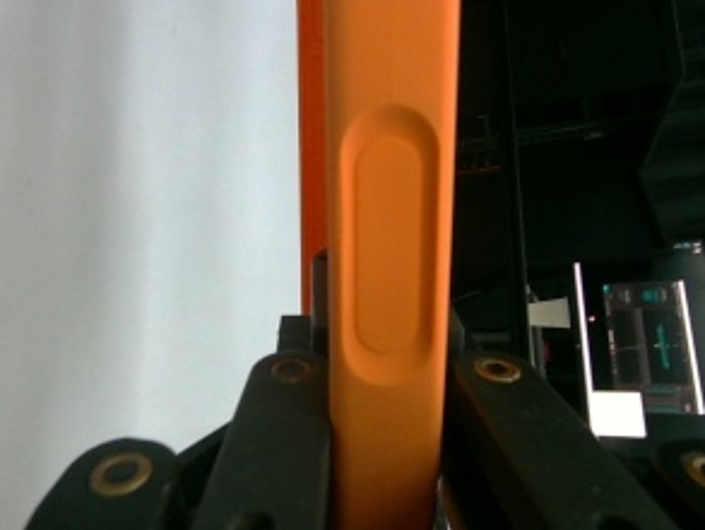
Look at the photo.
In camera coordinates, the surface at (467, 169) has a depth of 205.8 cm.
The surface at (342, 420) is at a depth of 6.1 cm.
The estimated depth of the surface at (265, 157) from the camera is 29.8 cm.
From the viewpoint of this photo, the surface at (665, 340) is 154.1 cm away.
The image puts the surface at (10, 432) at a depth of 14.2 cm.
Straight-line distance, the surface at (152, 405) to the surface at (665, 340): 166.4 cm.
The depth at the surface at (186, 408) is 21.4 cm.
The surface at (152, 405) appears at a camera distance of 19.5 cm.
